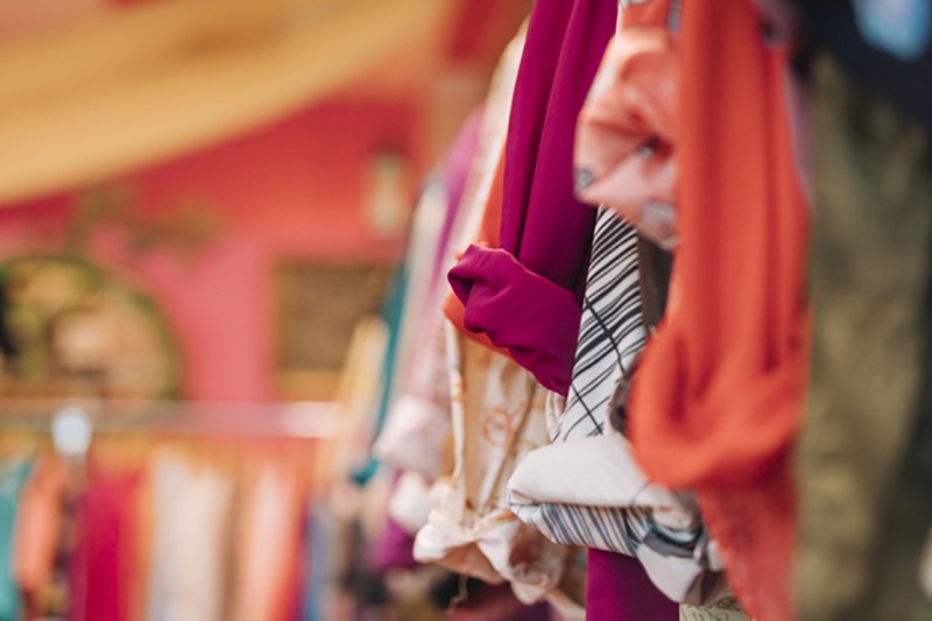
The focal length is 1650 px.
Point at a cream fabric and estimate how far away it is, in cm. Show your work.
Location: (487, 473)
Edge pixels: (480, 345), (496, 583)
Size in pixels = √((496 − 480)² + (583 − 345)²) = 239 px
True size ≈ 20.5 cm
Distance = focal length × true size ÷ size in pixels = 1650 × 20.5 ÷ 239 = 141.5 cm
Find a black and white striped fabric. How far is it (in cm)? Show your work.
Location: (597, 452)
Edge pixels: (600, 211), (670, 595)
Size in pixels = √((670 − 600)² + (595 − 211)²) = 390 px
True size ≈ 27.4 cm
Distance = focal length × true size ÷ size in pixels = 1650 × 27.4 ÷ 390 = 115.9 cm
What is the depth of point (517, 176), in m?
1.271
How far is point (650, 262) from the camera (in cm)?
112.5
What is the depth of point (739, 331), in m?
0.963
